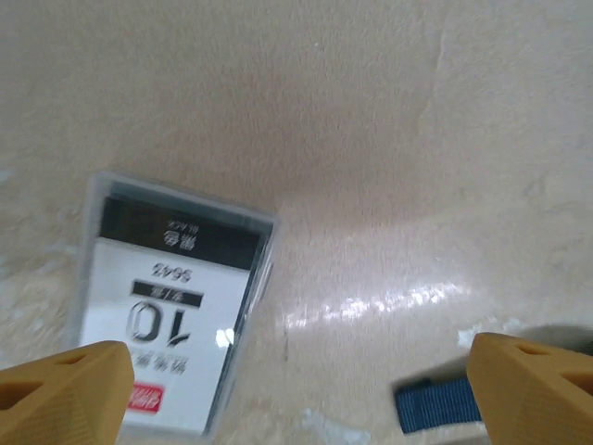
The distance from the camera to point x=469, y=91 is 4 inches.
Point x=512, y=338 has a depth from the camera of 3 inches.
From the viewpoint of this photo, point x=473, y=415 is 6 inches away.
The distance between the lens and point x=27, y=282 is 5 inches.
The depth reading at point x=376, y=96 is 4 inches.
